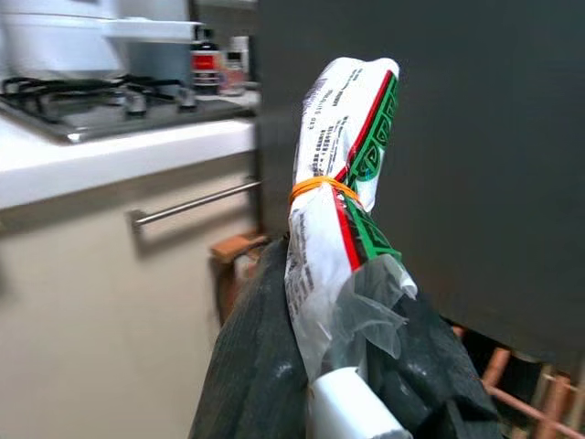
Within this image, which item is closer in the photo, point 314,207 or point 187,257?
point 314,207

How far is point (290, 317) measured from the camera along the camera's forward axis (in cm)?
6.4

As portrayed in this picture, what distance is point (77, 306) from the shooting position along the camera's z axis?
0.427 metres

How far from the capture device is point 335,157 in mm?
95

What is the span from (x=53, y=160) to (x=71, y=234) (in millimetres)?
85

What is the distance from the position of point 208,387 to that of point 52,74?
0.727 m

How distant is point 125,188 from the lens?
426 millimetres

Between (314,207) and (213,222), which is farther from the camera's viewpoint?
(213,222)

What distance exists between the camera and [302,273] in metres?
0.064

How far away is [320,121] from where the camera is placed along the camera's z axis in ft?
0.347

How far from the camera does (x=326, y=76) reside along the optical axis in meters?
0.123

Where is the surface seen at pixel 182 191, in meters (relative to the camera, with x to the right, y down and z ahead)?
(-0.146, -0.036, 0.481)

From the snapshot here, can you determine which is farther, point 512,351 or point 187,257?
point 187,257

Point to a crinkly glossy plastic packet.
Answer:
[340,184]

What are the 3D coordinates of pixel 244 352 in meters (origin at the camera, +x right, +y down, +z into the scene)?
(-0.008, 0.022, 0.061)

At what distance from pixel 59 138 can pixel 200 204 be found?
0.174 m

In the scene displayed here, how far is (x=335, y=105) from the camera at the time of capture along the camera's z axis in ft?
0.354

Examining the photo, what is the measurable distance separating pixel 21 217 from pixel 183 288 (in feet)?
0.743
